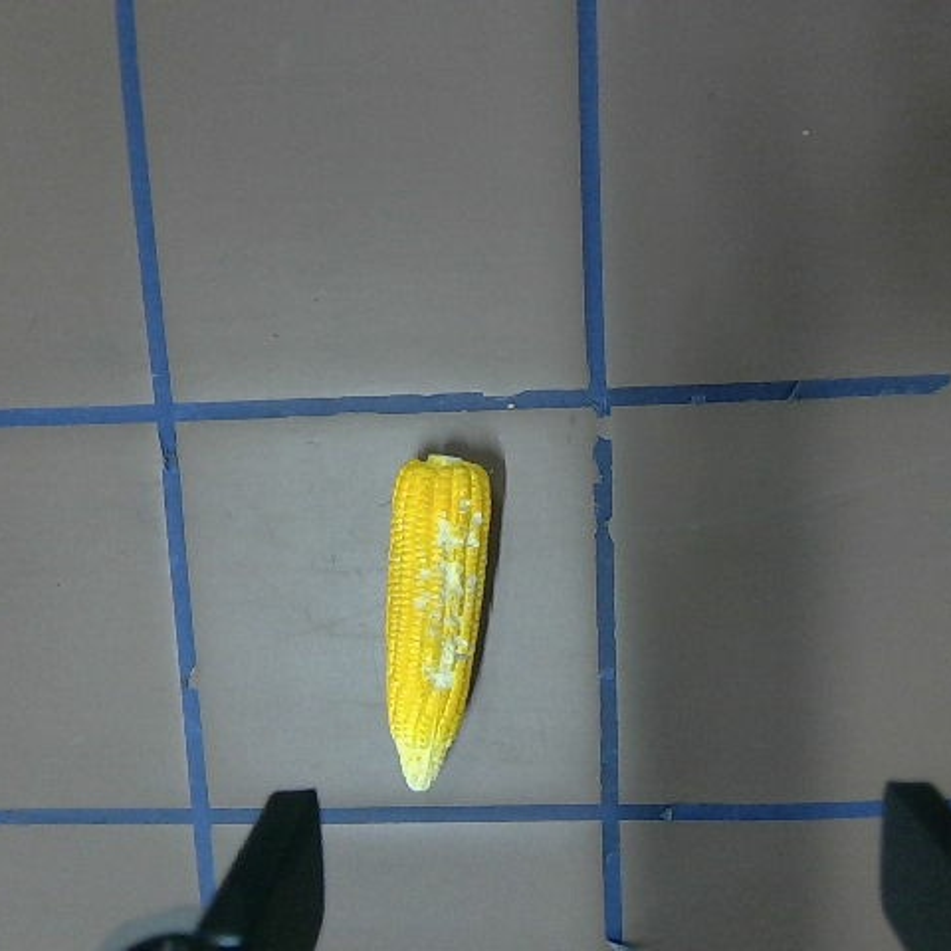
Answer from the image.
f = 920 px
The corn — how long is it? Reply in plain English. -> Roughly 18.4 centimetres at its longest.
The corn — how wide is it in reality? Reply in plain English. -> I'd estimate 4.8 centimetres.
